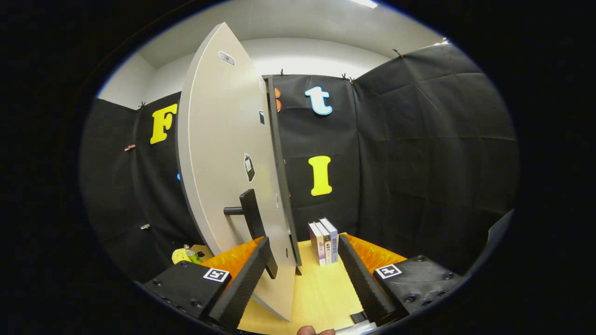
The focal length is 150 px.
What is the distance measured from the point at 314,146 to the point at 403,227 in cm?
83.5

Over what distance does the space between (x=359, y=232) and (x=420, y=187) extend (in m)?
0.66

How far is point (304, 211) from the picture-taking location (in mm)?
958

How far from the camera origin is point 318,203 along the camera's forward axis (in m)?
0.97

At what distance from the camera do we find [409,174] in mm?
678

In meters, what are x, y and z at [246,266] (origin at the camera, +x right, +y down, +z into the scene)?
(-0.043, 0.087, 0.085)

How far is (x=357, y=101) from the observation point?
94.0 centimetres

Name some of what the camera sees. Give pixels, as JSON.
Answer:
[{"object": "shoe cabinet door", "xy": [223, 177]}]

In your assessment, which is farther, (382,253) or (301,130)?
(301,130)

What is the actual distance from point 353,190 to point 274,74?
112.0cm

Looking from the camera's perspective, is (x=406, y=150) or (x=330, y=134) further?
(x=330, y=134)

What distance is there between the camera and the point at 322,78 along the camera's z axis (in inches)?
36.03

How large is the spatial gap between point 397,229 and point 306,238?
2.109 feet

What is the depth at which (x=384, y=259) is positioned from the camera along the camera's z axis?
8.2 cm

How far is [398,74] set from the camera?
550 mm

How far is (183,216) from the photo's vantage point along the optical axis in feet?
2.43

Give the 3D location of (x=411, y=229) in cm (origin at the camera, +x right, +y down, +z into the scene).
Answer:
(65.6, 42.0, 64.5)
